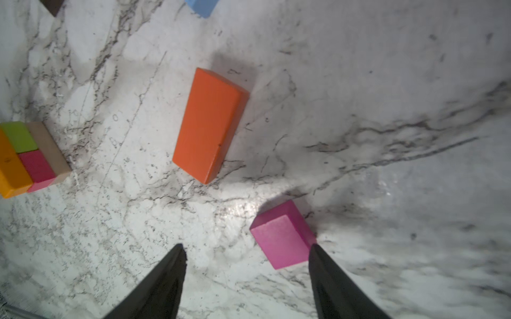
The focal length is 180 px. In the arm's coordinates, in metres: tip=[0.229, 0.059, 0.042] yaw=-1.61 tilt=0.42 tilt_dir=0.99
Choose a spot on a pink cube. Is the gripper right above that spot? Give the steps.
Pink cube: at (37, 165)
Going straight down, the gripper lands at: (256, 233)
Error right in the image ≈ -0.221 m
Error up in the image ≈ 0.018 m
Image right, in the arm's axes = (cos(yaw), sin(yaw)) = (cos(-1.61), sin(-1.61)) = (-0.039, -0.999)
Image up, in the arm's axes = (-sin(yaw), cos(yaw)) = (0.999, -0.039)
Move = error right × image right + error up × image up = -0.221 × (-0.039, -0.999) + 0.018 × (0.999, -0.039) = (0.027, 0.220) m
New position = tip + move = (0.229, 0.059) + (0.027, 0.220) = (0.256, 0.279) m
Length of the move = √(0.027² + 0.220²) = 0.222 m
Lined up (within 0.02 m)? 0.222 ≥ 0.02, so no
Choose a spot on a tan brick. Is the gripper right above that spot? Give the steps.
Tan brick: at (48, 149)
Going straight down, the gripper lands at: (256, 233)
Error right in the image ≈ -0.228 m
Error up in the image ≈ 0.030 m
Image right, in the arm's axes = (cos(yaw), sin(yaw)) = (cos(-1.61), sin(-1.61)) = (-0.039, -0.999)
Image up, in the arm's axes = (-sin(yaw), cos(yaw)) = (0.999, -0.039)
Move = error right × image right + error up × image up = -0.228 × (-0.039, -0.999) + 0.030 × (0.999, -0.039) = (0.039, 0.227) m
New position = tip + move = (0.229, 0.059) + (0.039, 0.227) = (0.268, 0.286) m
Length of the move = √(0.039² + 0.227²) = 0.230 m
Lined up (within 0.02 m)? 0.230 ≥ 0.02, so no
